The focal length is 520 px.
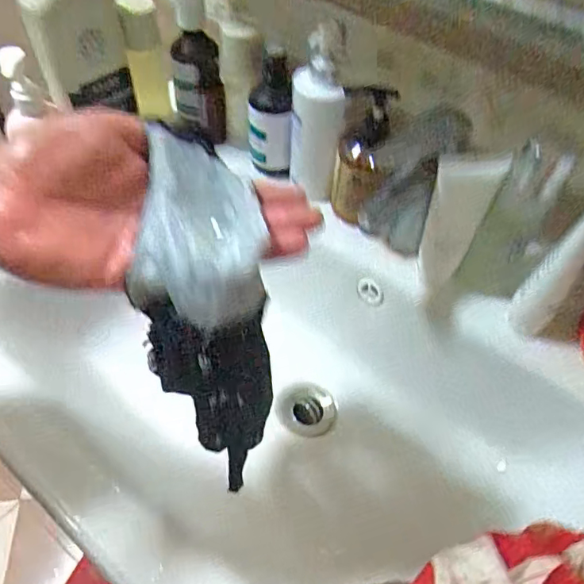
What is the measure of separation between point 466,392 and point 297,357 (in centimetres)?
19.9

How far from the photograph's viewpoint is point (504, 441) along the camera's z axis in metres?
0.51

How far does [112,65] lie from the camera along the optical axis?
0.56 metres

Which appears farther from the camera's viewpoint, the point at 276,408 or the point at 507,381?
the point at 276,408

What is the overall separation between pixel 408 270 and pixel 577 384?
189mm

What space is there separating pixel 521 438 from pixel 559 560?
16.4 centimetres

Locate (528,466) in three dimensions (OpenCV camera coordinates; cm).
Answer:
(22.7, 16.7, 49.7)

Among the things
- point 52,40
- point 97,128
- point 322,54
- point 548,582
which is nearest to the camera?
point 97,128

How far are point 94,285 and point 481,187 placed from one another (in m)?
0.33

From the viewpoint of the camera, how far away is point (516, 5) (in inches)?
12.58

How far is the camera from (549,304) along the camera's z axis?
1.555ft

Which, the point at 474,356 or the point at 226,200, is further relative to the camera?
the point at 474,356

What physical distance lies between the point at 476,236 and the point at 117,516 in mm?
380

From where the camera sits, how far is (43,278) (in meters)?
0.26

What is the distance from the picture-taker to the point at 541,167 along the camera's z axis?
0.42 m

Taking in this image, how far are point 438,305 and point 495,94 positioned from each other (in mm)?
207

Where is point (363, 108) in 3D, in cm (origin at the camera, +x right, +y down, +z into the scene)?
(6.7, -17.2, 48.8)

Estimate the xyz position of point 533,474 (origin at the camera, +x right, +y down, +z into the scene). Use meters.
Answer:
(0.230, 0.173, 0.494)

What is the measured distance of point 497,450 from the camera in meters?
0.52

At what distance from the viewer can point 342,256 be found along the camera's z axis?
22.68 inches

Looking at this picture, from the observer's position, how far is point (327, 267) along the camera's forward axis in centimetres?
58.8

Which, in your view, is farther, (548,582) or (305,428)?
(305,428)

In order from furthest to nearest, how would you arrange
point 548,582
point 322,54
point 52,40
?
point 52,40 → point 322,54 → point 548,582
